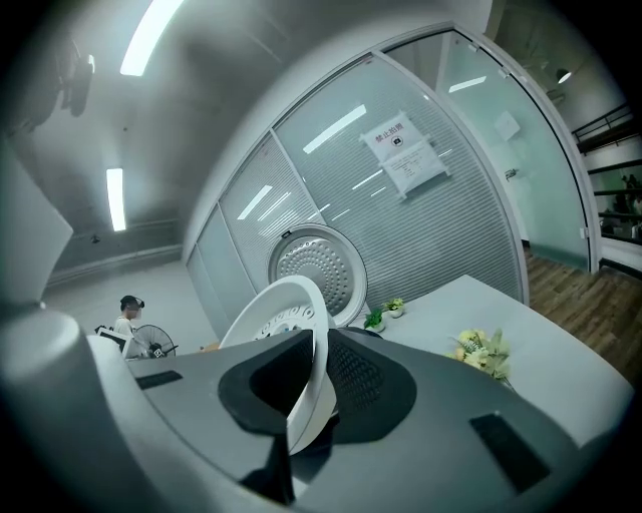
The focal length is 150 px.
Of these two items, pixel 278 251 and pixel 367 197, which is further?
pixel 367 197

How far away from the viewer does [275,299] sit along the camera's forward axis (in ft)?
0.64

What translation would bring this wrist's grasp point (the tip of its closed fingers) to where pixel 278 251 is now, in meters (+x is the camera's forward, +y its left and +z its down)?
(0.272, 0.096, -0.063)

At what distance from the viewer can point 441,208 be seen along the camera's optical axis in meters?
0.71

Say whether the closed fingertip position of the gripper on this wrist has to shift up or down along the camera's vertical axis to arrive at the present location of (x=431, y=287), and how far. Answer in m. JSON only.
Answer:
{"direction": "down", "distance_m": 0.142}

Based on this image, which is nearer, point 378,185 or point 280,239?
point 280,239

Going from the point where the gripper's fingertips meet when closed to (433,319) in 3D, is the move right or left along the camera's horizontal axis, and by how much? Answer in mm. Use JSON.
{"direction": "right", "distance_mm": 421}

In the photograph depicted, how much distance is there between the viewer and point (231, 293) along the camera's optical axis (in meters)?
1.83

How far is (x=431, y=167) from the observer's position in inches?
26.36

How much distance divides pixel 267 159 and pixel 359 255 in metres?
1.34

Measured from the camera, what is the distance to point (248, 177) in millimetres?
1319

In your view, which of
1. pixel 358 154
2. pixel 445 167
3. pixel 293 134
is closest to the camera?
pixel 445 167

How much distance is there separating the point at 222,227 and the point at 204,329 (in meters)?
2.28

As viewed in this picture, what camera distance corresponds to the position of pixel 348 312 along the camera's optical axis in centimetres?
32.0

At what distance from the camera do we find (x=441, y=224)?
72.6cm

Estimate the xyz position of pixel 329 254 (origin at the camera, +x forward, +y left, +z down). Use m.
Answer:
(0.331, -0.024, -0.002)

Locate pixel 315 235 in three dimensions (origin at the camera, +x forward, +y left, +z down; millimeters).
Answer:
(336, 7, -45)

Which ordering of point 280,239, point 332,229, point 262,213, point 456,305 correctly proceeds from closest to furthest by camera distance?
point 332,229, point 280,239, point 456,305, point 262,213

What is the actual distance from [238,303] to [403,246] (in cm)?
195.9

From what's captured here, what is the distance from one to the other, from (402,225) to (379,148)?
1.629 ft

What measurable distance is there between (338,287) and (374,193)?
30.03 inches

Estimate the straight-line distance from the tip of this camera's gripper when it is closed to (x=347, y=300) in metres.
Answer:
0.23

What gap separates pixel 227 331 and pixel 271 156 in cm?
266.1

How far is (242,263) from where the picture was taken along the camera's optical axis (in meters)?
1.58

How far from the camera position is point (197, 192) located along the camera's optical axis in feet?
6.02

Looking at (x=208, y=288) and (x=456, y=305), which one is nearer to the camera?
(x=456, y=305)

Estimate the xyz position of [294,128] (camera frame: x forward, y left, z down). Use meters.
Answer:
(0.996, 0.194, -1.024)
